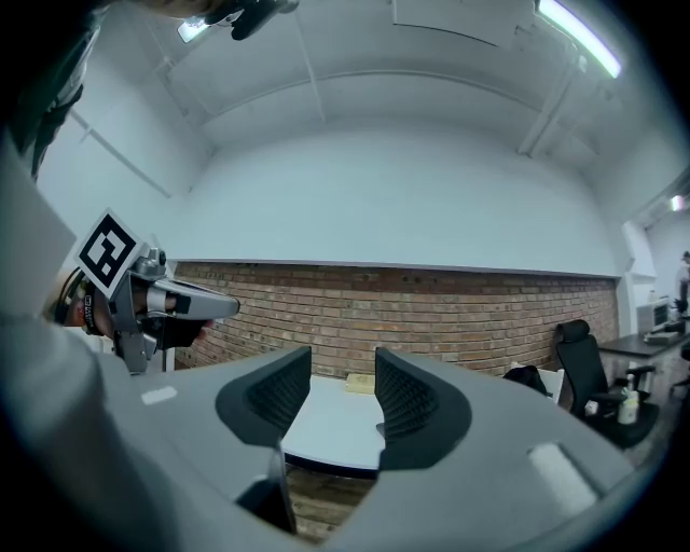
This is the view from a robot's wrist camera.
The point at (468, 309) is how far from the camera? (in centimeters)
84.9cm
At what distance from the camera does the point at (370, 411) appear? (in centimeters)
52.8cm
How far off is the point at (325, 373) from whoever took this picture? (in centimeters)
87.6cm
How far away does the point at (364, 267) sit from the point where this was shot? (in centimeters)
102.9cm
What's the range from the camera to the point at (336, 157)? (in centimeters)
116.7cm
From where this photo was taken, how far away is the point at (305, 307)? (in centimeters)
101.4cm
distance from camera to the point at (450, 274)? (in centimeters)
93.0cm
